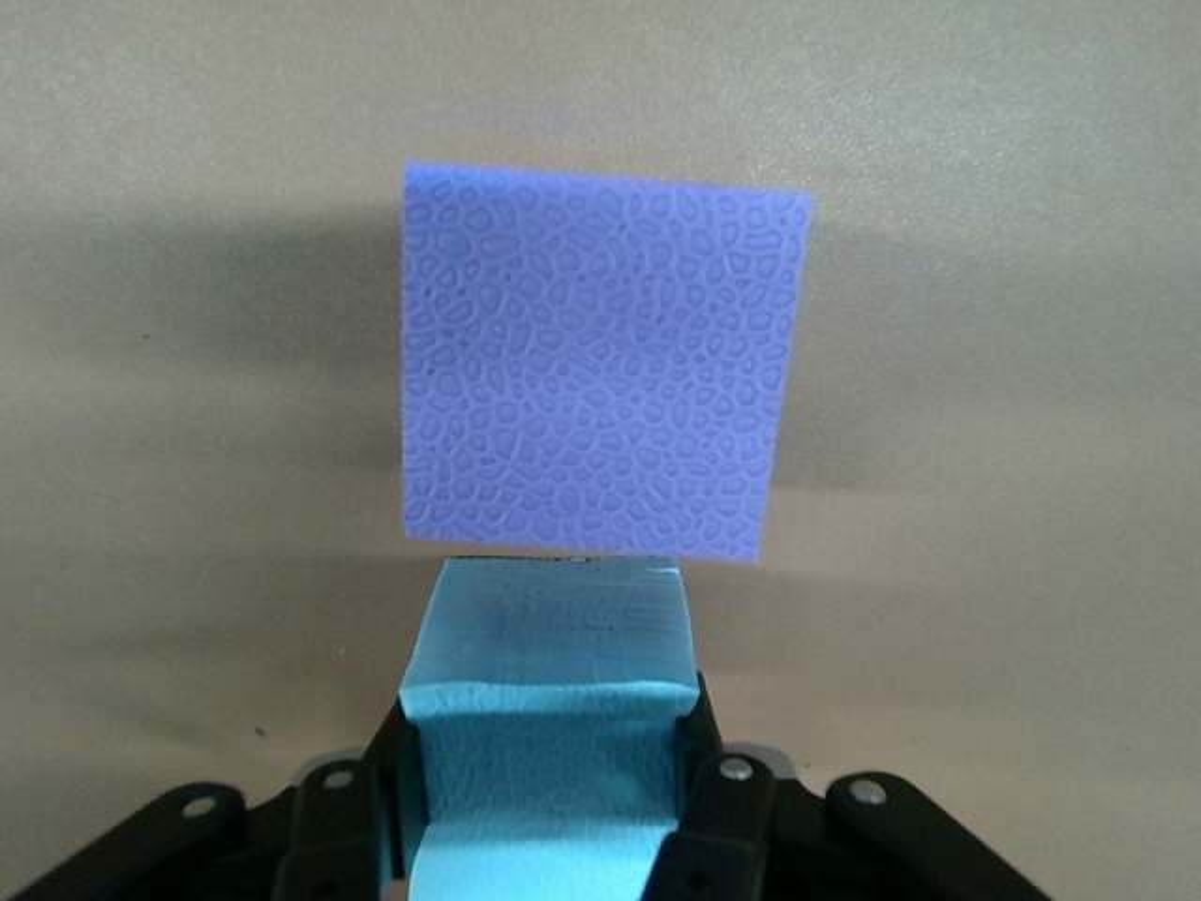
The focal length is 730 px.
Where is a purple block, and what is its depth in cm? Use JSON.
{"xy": [597, 323], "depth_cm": 10.8}
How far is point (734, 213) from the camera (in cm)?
10.3
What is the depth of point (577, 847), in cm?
13.9
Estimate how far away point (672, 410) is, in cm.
11.2
